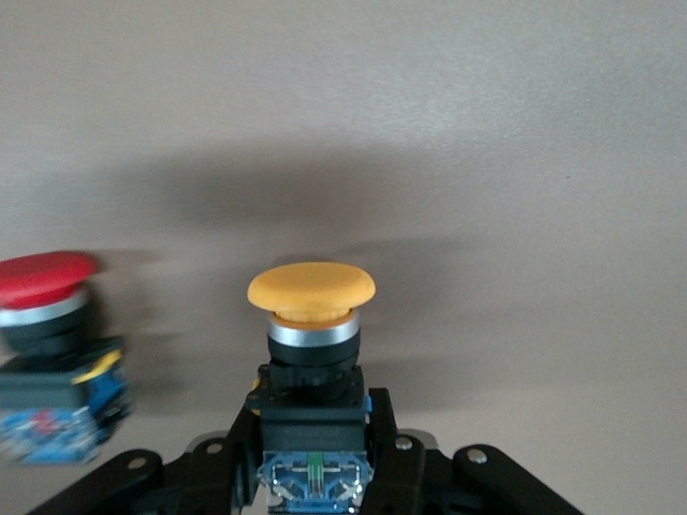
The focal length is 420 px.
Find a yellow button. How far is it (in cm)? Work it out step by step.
Pixel: (316, 292)
Opposite edges: (248, 292), (374, 292)
Span in pixels = 374 - 248 = 126 px
Physical span: about 3.7 cm
Depth = focal length * physical span / span in pixels = 420 * 3.7 / 126 = 12.3 cm
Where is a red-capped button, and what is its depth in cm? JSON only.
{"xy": [39, 279], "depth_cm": 14.7}
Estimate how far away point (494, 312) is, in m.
0.175
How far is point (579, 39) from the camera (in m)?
0.148
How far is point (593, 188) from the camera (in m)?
0.162
